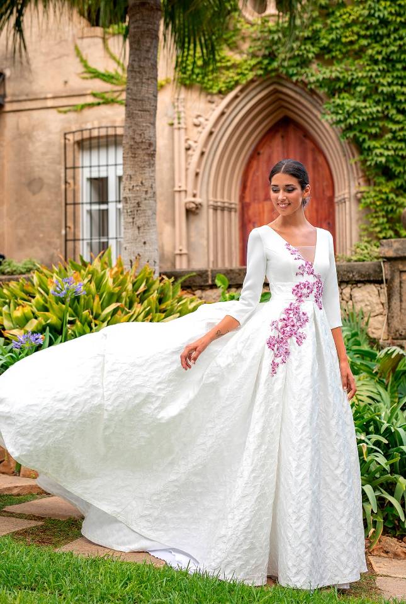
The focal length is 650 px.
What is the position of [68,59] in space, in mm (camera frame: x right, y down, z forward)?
(-2246, -4046, 10812)

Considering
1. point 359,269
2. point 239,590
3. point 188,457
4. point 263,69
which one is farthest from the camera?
point 263,69

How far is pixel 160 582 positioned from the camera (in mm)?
2365

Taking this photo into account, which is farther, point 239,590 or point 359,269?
point 359,269

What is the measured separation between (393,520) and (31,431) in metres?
1.95

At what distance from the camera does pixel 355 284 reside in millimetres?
6453

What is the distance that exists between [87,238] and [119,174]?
3.97ft

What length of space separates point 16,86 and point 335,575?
34.2ft

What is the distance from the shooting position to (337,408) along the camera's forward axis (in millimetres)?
2691

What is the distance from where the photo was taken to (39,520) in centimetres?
342

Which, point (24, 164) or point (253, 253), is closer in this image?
point (253, 253)

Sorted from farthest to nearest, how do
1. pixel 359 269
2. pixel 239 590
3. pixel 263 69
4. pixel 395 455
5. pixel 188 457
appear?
pixel 263 69
pixel 359 269
pixel 395 455
pixel 188 457
pixel 239 590

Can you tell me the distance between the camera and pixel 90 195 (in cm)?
1108

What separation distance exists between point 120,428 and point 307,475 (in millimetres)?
857

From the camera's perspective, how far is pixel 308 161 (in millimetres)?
10297

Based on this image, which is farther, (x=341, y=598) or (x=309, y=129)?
(x=309, y=129)

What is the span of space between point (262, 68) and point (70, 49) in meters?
3.33

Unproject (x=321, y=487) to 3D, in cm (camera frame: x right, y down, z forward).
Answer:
(49, 76, 265)

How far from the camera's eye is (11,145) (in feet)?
36.6

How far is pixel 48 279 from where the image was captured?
17.2 ft

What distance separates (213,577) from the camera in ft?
8.07

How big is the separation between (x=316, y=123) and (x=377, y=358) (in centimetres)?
577

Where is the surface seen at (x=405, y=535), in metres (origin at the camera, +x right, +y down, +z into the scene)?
(1.07, 1.24, 3.43)
